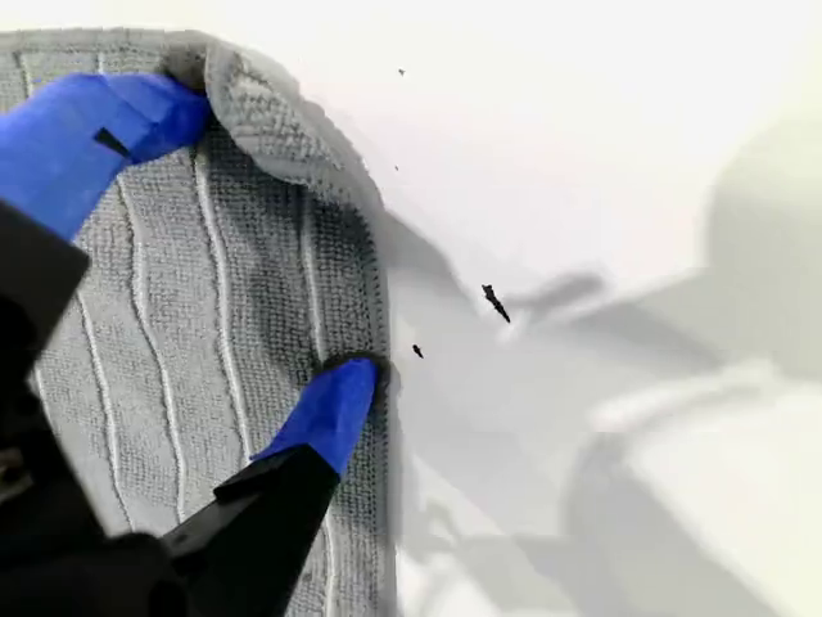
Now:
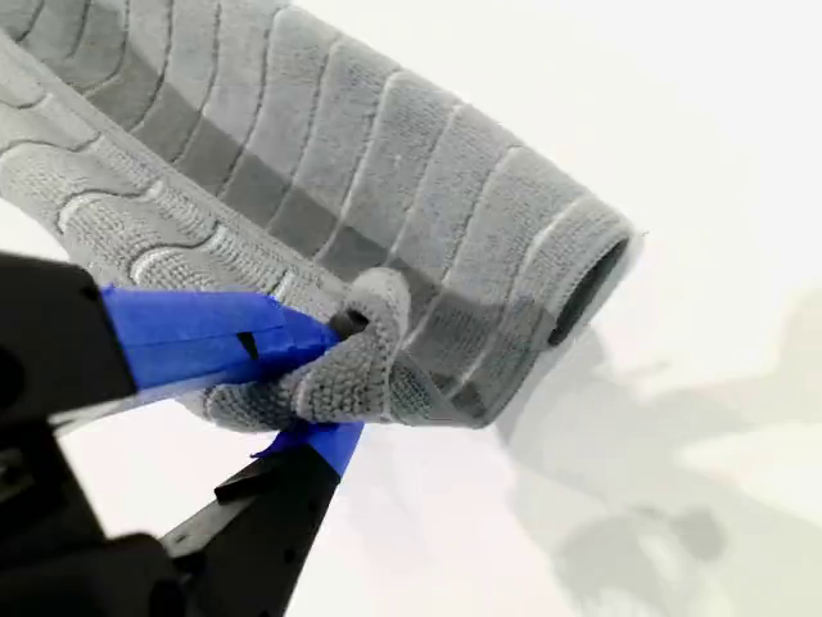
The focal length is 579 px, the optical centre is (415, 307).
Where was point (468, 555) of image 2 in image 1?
out of view
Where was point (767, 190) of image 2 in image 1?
out of view
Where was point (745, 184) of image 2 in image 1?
out of view
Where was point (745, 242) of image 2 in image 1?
out of view
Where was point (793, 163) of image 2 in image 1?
out of view
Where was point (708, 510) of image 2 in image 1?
out of view
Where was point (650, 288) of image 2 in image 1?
out of view
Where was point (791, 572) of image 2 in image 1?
out of view
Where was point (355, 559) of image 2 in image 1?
out of view
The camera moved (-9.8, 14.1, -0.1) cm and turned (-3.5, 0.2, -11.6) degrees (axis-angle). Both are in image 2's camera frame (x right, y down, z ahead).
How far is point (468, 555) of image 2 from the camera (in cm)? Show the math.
Same point in image 1: out of view, so can't triangulate
Depth by eye ≈ 24.5 cm
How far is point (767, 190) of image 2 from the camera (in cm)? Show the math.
Same point in image 1: out of view, so can't triangulate
Depth by eye ≈ 16.6 cm
